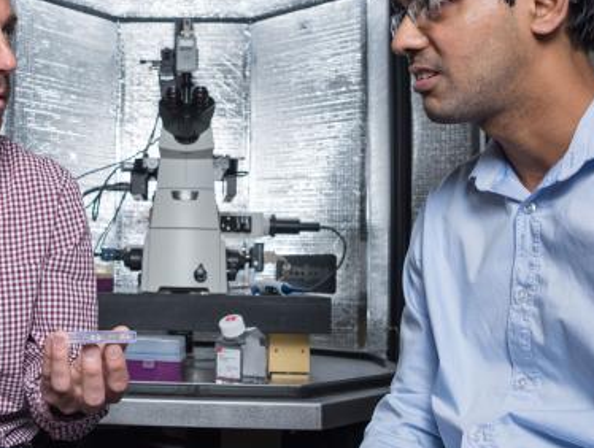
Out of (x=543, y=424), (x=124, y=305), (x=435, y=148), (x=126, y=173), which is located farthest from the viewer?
(x=126, y=173)

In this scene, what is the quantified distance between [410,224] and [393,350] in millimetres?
267

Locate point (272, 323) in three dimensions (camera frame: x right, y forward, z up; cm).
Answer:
(-4, 139, -16)

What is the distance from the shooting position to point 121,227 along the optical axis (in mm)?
2121

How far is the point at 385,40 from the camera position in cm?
192

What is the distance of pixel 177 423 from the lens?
131 cm

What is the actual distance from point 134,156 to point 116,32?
0.32 meters

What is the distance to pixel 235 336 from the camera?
138 cm

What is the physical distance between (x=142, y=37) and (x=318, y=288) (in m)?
0.77

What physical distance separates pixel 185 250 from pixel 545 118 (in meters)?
0.79

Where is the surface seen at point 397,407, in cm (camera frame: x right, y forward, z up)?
(12, 107, -23)

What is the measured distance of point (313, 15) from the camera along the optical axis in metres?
2.09

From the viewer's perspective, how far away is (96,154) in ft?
6.91

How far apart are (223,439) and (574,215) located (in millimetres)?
1617

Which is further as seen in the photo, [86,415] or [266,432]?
[266,432]

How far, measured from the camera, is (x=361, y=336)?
201 centimetres

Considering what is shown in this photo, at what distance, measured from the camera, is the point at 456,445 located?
0.99m

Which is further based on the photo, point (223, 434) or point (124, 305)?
point (223, 434)

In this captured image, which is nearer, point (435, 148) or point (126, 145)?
point (435, 148)

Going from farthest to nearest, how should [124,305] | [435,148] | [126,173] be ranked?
[126,173] → [435,148] → [124,305]

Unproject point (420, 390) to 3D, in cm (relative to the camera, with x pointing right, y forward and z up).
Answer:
(15, 107, -21)

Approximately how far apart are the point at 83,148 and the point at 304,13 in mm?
632

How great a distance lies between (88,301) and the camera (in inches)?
46.5
